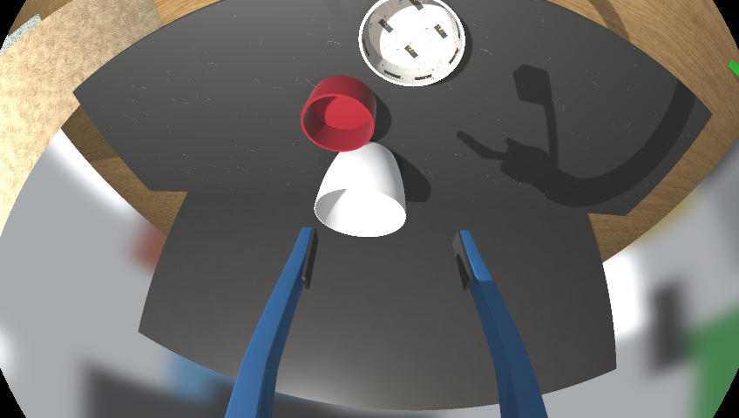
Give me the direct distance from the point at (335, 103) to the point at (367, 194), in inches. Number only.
9.6

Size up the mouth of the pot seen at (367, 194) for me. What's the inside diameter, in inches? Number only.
6.9

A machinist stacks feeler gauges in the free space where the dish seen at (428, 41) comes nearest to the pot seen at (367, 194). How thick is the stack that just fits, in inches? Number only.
6.1

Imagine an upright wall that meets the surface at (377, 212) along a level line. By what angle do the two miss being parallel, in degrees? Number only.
8

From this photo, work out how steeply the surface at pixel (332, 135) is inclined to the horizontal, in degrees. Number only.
89

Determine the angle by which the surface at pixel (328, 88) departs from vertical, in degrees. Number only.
1

